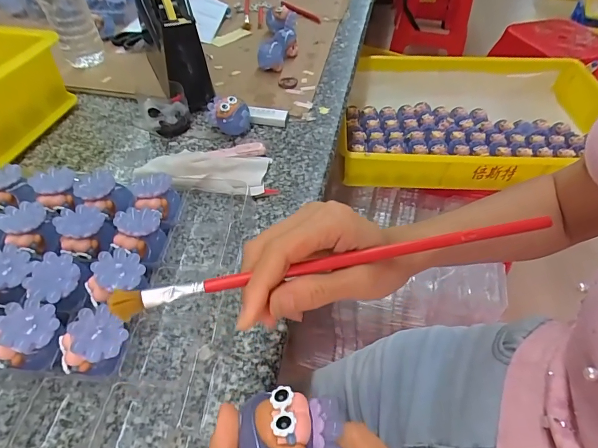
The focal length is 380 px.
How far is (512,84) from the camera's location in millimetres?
1103

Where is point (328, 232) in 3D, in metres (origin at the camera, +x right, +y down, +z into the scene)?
(0.017, 0.005, 0.215)

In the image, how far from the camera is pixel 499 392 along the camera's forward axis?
319 millimetres

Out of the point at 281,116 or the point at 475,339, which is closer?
the point at 475,339

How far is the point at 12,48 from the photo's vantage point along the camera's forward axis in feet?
1.558

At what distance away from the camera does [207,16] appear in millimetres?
681

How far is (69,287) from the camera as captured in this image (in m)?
0.284

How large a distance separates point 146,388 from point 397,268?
0.199m

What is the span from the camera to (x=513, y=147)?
79.8 centimetres

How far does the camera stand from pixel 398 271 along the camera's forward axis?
243mm

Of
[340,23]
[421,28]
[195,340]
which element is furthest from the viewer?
[421,28]

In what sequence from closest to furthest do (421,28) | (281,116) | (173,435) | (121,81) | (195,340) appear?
(173,435) < (195,340) < (281,116) < (121,81) < (421,28)

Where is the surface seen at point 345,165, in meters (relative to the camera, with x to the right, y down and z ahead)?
(0.087, -0.111, 0.714)

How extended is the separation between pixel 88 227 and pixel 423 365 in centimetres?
36.2

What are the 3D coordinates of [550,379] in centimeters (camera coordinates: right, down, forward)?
(19.2, 11.9, 28.9)

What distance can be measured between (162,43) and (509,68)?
0.859m

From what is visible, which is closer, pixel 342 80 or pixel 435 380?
pixel 435 380

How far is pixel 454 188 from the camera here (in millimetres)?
772

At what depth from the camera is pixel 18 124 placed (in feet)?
1.411

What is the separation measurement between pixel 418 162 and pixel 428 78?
16.74 inches

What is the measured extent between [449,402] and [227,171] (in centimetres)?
32.4

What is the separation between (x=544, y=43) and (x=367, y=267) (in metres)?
1.452
